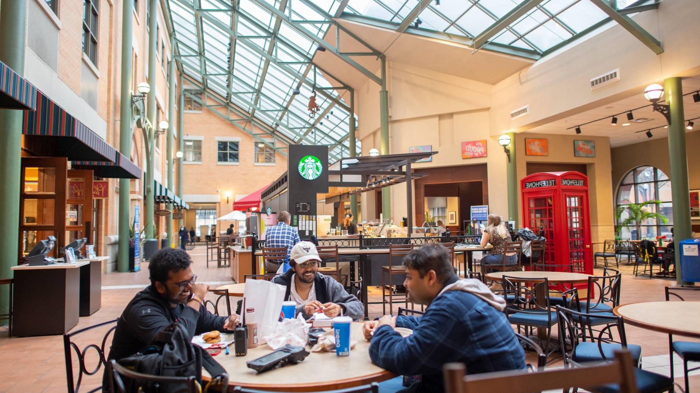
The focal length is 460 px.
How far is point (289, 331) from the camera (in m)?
2.281
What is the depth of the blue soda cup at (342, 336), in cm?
208.2
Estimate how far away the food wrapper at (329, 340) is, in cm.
217.0
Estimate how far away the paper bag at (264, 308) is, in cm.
231.1
